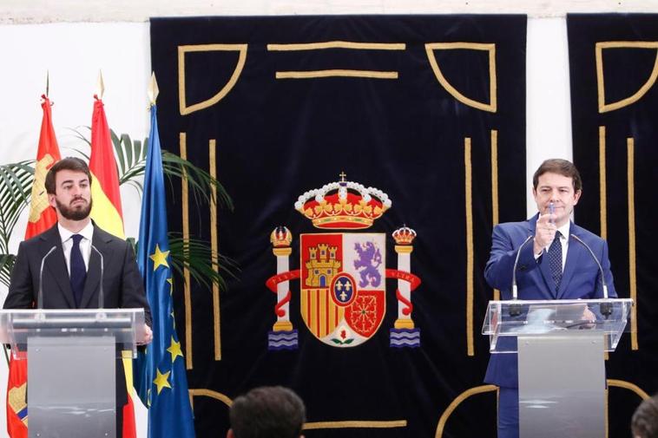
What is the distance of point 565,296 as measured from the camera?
25.5ft

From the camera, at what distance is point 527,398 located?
21.7 ft

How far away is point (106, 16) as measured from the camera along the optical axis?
11280mm

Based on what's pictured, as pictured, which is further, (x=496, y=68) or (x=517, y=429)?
(x=496, y=68)

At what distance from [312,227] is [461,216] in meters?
0.89

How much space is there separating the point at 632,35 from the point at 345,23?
1730mm

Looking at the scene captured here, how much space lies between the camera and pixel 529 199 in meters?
11.4

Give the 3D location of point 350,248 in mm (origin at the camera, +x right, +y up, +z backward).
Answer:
(126, -175, -11253)

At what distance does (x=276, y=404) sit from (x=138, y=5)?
710cm

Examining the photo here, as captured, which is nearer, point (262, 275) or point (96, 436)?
point (96, 436)

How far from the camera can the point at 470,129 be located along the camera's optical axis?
1131 cm

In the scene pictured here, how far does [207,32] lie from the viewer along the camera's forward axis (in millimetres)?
11246

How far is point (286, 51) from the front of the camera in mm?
11280

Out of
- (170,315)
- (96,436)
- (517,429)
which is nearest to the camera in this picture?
(96,436)

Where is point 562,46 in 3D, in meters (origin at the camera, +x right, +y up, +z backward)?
(1.41, 1.04, -11.44)

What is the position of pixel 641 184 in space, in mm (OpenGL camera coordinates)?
(1875, 208, -11362)

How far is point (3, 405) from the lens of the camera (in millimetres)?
11308

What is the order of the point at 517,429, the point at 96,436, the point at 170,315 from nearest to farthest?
the point at 96,436 < the point at 517,429 < the point at 170,315

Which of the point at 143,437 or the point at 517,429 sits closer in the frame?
the point at 517,429

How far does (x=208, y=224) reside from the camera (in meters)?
11.2

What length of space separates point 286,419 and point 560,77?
7.28 meters

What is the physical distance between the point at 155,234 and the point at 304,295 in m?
1.60

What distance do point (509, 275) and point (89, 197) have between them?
1784 mm
